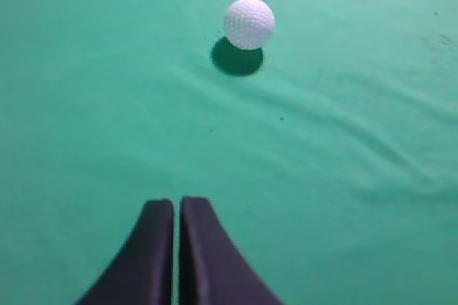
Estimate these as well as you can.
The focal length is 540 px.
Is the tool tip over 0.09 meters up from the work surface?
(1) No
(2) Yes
2
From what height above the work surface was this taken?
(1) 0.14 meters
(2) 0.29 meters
2
